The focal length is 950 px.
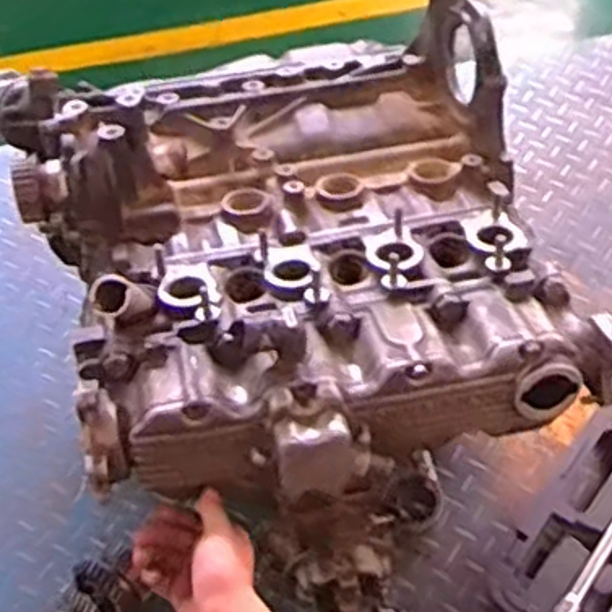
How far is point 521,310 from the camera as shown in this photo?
80.9cm

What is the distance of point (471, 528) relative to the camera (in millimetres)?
1044

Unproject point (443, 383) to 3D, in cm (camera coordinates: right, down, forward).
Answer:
(11.0, 6.2, 75.6)

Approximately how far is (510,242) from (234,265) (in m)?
0.248

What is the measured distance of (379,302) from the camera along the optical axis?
0.805 metres

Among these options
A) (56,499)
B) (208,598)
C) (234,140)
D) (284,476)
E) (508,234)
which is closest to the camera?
(208,598)

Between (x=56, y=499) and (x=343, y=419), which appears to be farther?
(x=56, y=499)

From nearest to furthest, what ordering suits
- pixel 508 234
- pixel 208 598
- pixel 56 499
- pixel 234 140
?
pixel 208 598
pixel 508 234
pixel 234 140
pixel 56 499

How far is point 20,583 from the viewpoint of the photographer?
1.032m

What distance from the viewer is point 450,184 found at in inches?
37.01

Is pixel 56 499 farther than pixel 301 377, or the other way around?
pixel 56 499

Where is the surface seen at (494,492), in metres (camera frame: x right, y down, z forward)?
(0.212, 0.211, 1.066)

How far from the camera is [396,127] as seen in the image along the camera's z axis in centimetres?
102.2

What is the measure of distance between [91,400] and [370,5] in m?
2.351

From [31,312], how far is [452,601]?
65.3cm

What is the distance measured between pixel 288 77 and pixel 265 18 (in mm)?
1882

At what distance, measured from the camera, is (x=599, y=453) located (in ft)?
3.504

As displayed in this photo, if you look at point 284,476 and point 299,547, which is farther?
point 299,547

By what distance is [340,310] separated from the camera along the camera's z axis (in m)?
0.794

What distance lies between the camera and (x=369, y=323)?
2.579ft

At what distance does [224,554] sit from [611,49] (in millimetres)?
1143

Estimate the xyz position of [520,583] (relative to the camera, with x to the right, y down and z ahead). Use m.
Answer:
(0.225, 0.292, 0.991)

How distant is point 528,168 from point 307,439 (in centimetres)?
78.1
